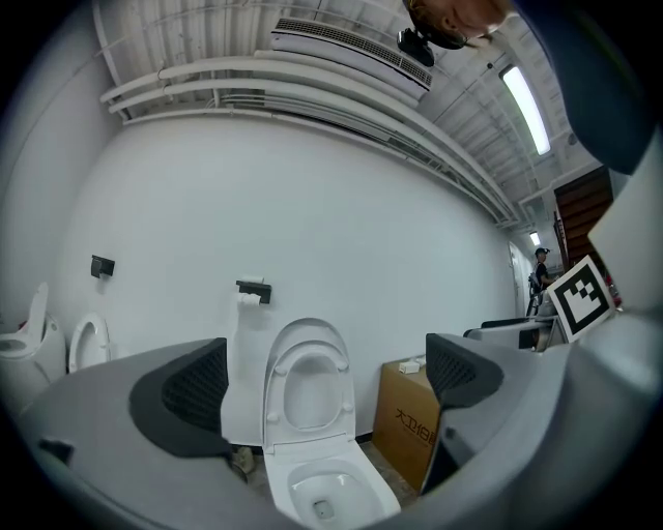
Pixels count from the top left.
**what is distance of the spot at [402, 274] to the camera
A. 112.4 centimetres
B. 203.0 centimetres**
A

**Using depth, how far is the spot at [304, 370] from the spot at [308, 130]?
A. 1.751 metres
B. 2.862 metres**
A

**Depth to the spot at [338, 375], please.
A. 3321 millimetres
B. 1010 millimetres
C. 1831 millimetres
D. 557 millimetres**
D

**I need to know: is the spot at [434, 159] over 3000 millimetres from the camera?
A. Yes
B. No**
B

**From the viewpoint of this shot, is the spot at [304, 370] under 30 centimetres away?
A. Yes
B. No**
B

